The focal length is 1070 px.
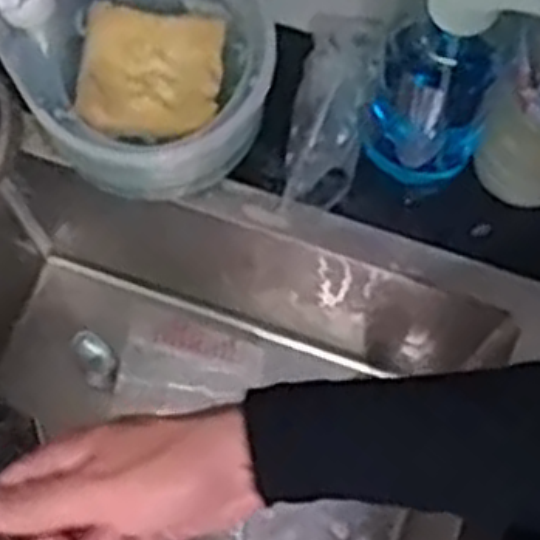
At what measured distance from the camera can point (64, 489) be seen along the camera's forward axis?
18.71 inches

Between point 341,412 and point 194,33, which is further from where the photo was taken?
point 194,33

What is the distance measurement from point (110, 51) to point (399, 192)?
0.630ft

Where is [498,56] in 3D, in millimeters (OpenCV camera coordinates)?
(109, -102, 515)

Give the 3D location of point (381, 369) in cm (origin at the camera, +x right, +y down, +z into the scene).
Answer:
(8.6, 7.6, 82.3)

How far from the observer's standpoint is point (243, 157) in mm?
646

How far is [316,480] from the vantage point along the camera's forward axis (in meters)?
0.504

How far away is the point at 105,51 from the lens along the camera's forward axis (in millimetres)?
613

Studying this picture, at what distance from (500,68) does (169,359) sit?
35.9 centimetres

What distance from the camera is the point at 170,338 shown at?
784mm

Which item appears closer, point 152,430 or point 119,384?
point 152,430

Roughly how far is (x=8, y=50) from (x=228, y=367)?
0.971ft

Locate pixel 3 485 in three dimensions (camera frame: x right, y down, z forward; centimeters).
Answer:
(-12.2, 9.9, 48.8)

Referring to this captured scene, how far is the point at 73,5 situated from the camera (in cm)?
62.2

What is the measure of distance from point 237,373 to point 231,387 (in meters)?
0.012

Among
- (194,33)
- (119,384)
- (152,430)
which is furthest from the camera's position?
(119,384)

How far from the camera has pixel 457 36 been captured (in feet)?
1.614

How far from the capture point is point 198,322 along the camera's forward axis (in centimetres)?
80.5

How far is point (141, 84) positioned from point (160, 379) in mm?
252

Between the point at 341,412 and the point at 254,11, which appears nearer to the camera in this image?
the point at 341,412

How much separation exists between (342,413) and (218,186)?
201 mm

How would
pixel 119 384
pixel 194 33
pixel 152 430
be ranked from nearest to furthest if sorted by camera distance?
pixel 152 430, pixel 194 33, pixel 119 384

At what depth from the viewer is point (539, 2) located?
45.0cm
